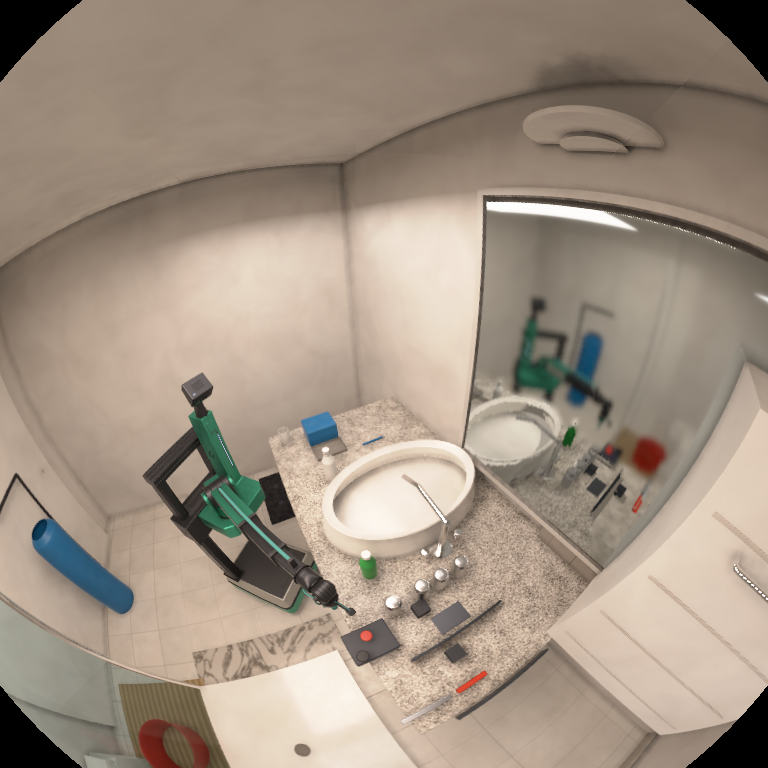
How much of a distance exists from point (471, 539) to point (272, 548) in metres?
0.88

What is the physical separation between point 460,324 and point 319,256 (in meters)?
1.39

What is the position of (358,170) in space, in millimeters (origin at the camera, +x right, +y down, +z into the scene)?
(-181, -1519, 1707)

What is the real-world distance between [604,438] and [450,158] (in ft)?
4.23

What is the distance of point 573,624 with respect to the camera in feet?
1.93

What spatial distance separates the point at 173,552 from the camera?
6.006 feet

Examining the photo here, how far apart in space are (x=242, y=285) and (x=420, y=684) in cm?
253.4

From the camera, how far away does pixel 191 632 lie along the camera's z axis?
1259 millimetres

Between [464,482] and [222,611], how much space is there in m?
1.98

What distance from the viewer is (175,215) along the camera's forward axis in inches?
57.27

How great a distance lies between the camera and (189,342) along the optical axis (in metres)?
1.91

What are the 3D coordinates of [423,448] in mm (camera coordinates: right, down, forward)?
(219, 358, 1599)

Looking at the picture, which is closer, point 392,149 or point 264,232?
point 392,149

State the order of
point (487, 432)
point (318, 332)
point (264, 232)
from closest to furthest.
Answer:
1. point (487, 432)
2. point (264, 232)
3. point (318, 332)

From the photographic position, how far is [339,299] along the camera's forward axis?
7.914 ft

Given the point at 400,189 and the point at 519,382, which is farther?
the point at 400,189

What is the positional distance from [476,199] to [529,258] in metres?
0.39

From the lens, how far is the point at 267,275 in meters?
2.02

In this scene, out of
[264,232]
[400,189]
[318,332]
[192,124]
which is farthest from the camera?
[318,332]

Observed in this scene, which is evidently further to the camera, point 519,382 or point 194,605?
point 194,605

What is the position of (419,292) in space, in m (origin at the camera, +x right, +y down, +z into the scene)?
(0.199, -0.513, 1.587)

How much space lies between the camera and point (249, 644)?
1.28m

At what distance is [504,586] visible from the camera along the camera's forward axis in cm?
97.2
